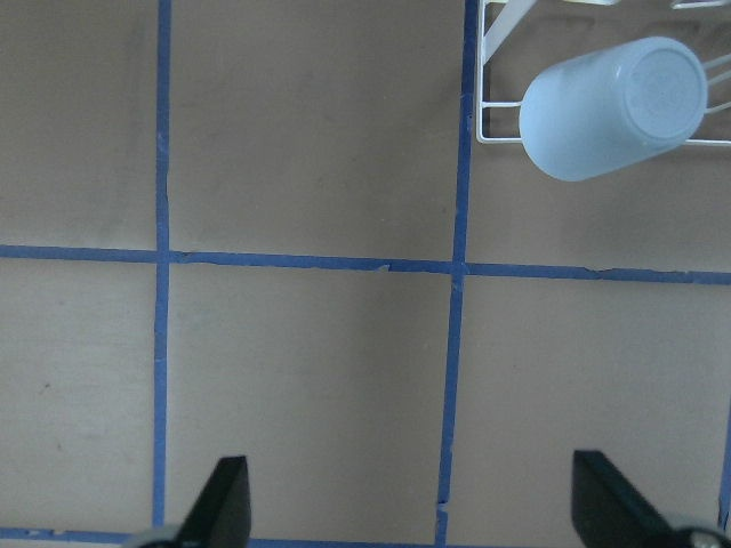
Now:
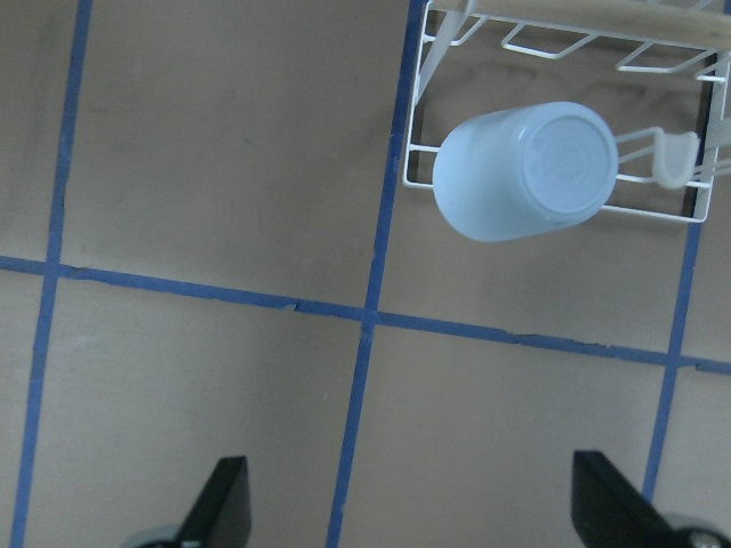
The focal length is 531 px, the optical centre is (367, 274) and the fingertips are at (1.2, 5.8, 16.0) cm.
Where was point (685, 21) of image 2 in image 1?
out of view
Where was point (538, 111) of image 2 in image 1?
[632, 47]
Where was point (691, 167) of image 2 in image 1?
out of view
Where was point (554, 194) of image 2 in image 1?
[654, 122]
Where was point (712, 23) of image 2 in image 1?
out of view
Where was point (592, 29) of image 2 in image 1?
out of view
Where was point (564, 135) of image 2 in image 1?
[659, 66]
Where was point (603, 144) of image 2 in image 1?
[694, 71]
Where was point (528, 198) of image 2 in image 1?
[632, 128]
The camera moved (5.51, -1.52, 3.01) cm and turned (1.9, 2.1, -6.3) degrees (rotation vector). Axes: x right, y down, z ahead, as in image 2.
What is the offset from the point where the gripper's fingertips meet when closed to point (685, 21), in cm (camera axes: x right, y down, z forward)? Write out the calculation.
Match in image 1: out of view, so can't triangulate
Estimated depth ≈ 22.1 cm
Right of the camera = (x − centre x) × depth / focal length = (685 − 367) × 22.1 / 531 = 13.2 cm
Down from the camera = (y − centre y) × depth / focal length = (21 − 274) × 22.1 / 531 = -10.5 cm
Offset = (right, down, depth) − fingertips = (13.2, -10.5, 22.1) − (1.2, 5.8, 16.0) = (12.0, -16.3, 6.1) cm
Is that point where the fingertips would close? no
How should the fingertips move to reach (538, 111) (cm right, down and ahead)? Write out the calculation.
Match in image 1: (632, 47)
Lens distortion: small
Corrected for the turn = (632, 47) rotated by (-1.9, -2.1, 6.3) degrees = (627, 100)
Parallax in x = 627 − 538 = 89 px
Pixels from centre = 627 − 367 = 260 px
Depth = (focal length × move right − pixels from centre × move ahead) / parallax = (531 × 5.51 − 260 × 3.01) / 89 = (2925.81 − 782.6) / 89 = 2143.21 / 89 = 24.1 cm
Right of the camera = (x − centre x) × depth / focal length = (538 − 367) × 24.1 / 531 = 7.8 cm
Down from the camera = (y − centre y) × depth / focal length = (111 − 274) × 24.1 / 531 = -7.4 cm
Offset = (right, down, depth) − fingertips = (7.8, -7.4, 24.1) − (1.2, 5.8, 16.0) = (6.6, -13.2, 8.1) cm
Is that point where the fingertips would close? no
